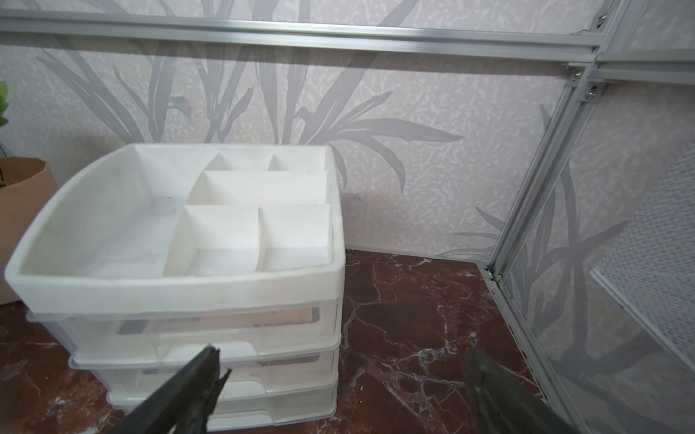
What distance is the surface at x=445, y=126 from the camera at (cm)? 46.2 cm from the camera.
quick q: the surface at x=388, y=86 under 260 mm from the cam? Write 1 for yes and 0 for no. 0
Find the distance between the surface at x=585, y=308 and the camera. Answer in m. That's 0.370 m.
